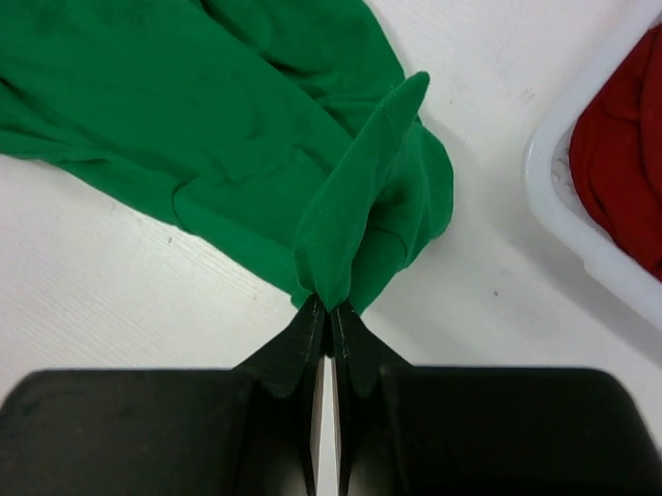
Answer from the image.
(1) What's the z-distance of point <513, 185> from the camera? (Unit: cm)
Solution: Looks like 29.1 cm.
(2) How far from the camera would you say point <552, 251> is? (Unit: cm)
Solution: Around 29.4 cm.
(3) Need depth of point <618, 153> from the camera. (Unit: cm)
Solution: Depth: 27.1 cm.
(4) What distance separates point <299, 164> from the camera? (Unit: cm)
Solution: Around 29.6 cm.
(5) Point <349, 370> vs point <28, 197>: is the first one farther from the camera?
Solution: No.
